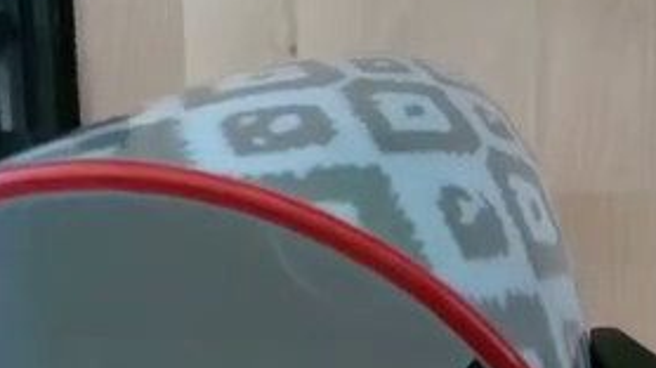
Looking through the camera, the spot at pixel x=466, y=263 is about 7.6 cm away.
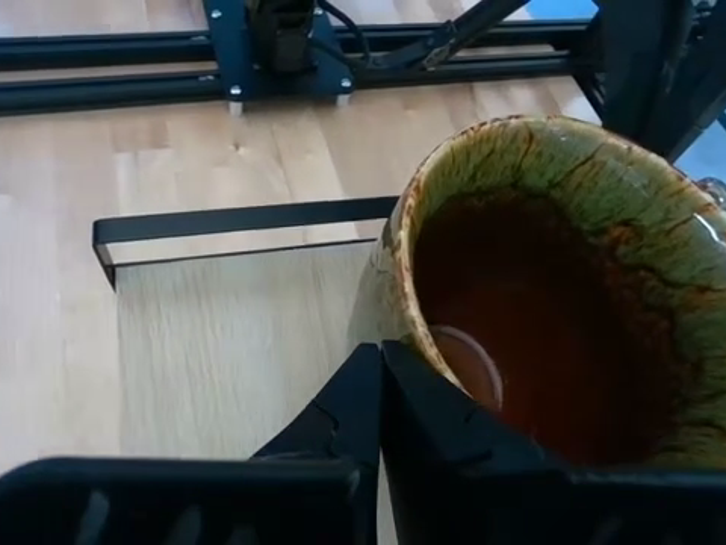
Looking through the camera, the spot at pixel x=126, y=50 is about 44.9 cm away.
